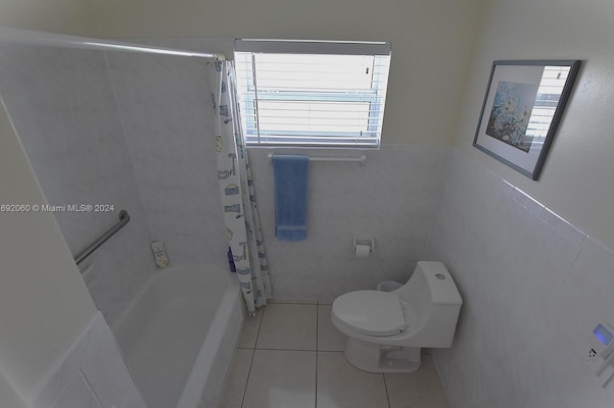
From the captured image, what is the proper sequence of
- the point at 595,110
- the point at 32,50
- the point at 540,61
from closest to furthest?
1. the point at 595,110
2. the point at 540,61
3. the point at 32,50

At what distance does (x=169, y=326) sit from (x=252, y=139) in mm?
1422

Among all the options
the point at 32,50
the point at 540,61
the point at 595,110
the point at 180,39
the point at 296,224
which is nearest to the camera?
the point at 595,110

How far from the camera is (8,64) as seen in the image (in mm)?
1199

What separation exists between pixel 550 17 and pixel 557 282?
922mm

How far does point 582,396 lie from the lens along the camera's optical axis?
0.85m

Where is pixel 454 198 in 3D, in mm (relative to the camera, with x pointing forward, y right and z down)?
(1737, 860, -31)

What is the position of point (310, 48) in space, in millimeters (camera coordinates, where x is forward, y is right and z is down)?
(1622, 17, -836)

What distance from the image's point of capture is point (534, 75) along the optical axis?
1.11 metres

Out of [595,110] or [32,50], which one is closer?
[595,110]

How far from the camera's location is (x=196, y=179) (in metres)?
1.96

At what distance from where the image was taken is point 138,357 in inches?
73.5

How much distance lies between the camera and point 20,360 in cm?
45

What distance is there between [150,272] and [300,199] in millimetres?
1229

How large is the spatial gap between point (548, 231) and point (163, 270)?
2269 mm

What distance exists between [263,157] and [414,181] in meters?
0.98

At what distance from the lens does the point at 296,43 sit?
162 cm

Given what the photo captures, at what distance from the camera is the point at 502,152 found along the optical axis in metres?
1.28

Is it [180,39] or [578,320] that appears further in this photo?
[180,39]

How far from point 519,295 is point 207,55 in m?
1.70

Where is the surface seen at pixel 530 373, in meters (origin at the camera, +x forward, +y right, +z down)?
(1.07, 0.82, 0.62)

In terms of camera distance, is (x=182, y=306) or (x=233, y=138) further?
(x=182, y=306)

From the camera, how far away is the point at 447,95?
169 centimetres
